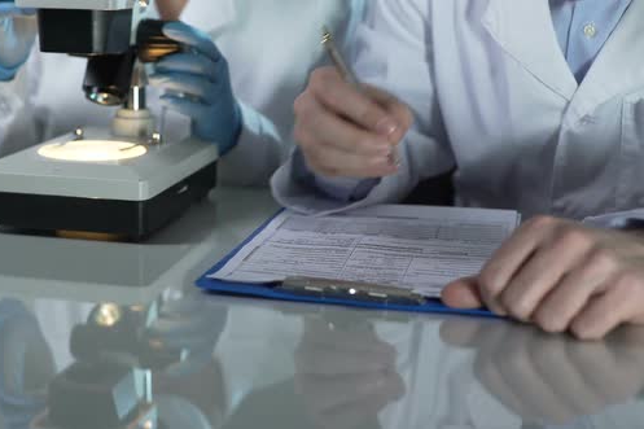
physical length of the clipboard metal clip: 0.108 m.
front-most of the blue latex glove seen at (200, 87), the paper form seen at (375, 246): The paper form.
